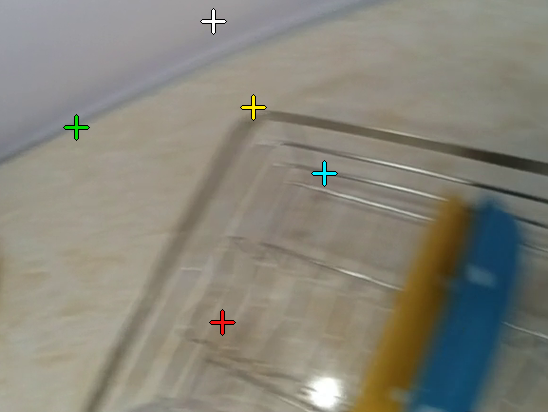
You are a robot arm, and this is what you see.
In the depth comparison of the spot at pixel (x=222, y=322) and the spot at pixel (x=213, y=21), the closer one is the spot at pixel (x=222, y=322).
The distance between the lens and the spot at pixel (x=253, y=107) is 21.1 inches.
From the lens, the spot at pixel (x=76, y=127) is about 25.7 inches away.
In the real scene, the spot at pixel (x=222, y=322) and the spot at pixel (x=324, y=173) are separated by 6.6 inches, point to point.
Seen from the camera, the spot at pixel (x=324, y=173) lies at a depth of 18.1 inches.
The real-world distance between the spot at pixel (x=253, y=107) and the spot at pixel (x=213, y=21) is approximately 5.5 inches.
